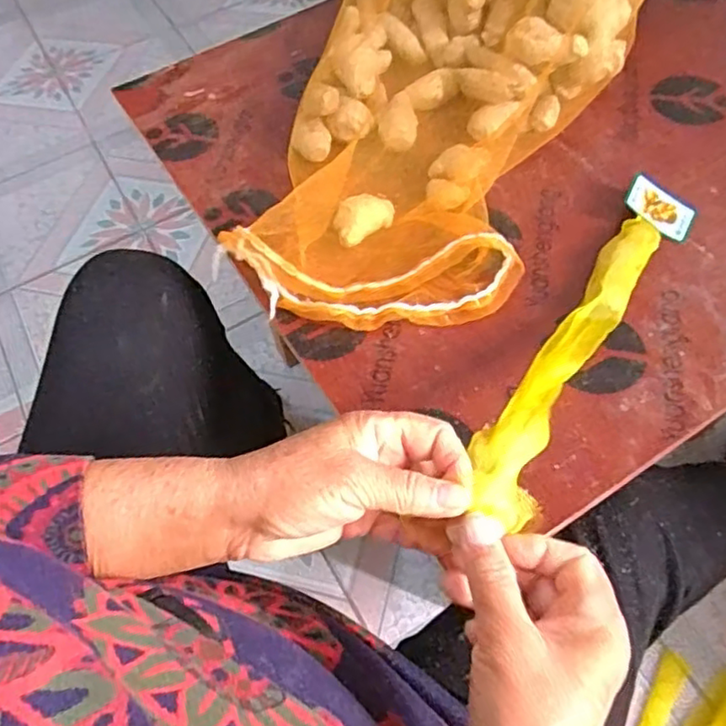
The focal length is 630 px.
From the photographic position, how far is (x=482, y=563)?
0.968 feet

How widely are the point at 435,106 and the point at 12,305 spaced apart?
2.893 feet

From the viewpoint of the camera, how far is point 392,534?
351 mm

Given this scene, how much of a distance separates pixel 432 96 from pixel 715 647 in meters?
0.74

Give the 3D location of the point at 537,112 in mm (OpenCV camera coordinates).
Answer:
(157, -225, 571)

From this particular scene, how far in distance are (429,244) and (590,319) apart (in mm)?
142

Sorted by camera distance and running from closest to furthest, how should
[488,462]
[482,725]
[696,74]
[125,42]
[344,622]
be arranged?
[482,725] → [488,462] → [344,622] → [696,74] → [125,42]

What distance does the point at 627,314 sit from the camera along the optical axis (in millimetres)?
473

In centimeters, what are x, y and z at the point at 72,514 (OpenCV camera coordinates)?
(-13.8, 7.1, 30.0)

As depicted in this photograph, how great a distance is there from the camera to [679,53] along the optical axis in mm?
645

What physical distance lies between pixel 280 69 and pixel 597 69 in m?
0.32

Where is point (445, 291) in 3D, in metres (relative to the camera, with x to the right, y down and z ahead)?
(0.064, -0.056, 0.498)

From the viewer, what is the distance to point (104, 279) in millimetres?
507

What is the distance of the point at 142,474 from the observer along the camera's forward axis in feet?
1.02

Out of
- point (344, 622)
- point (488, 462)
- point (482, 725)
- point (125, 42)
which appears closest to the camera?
point (482, 725)

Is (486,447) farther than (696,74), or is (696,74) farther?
(696,74)

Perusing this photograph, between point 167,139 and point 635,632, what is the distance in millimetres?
587

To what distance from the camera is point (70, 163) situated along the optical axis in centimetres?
132.6

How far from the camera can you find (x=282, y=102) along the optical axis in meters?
0.64

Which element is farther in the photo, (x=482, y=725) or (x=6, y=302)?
(x=6, y=302)

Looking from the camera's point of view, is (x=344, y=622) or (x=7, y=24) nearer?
(x=344, y=622)

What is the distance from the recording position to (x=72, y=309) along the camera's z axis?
491 mm

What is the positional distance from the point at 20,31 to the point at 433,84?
1.55 m
